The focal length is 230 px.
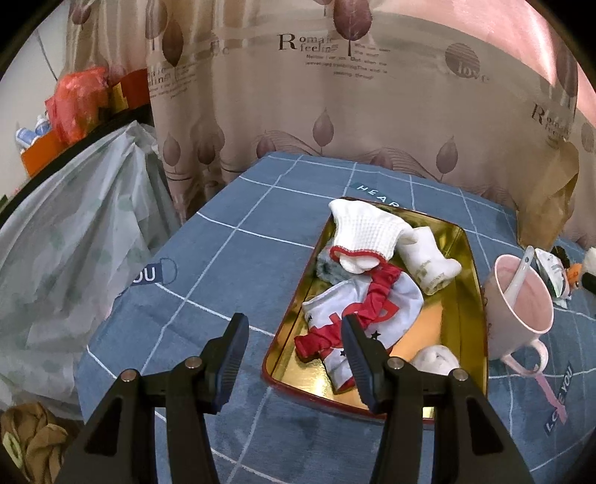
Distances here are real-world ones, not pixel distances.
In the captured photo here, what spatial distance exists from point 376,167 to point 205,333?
444mm

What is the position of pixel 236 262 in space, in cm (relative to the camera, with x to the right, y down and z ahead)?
(-7.0, 0.8, 27.1)

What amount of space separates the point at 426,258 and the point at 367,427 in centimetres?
18.3

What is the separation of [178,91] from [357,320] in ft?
1.961

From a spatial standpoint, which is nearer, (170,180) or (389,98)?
(389,98)

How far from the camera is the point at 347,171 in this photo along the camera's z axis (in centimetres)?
43.2

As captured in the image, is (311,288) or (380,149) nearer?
(311,288)

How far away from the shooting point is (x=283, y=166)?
0.446 meters

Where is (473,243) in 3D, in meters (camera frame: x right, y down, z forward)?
(0.284, -0.020, 0.280)

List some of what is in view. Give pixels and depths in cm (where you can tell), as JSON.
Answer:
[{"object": "gold tray", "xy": [468, 261], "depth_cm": 20.5}, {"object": "white knitted sock", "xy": [367, 231], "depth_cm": 21.2}, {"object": "rolled white sock", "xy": [436, 359], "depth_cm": 14.6}, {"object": "small white sock", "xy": [430, 261], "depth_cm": 22.1}, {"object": "pink mug", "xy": [522, 309]}]

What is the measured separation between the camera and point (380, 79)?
12.46 inches

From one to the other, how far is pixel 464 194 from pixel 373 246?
37.1cm

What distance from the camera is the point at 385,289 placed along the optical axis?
0.619 feet

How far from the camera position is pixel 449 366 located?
137 mm

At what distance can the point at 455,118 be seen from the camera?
31.1cm

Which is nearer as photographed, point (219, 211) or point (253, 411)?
point (253, 411)

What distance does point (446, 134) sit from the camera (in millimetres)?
343

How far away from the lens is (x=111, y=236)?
18.95 inches
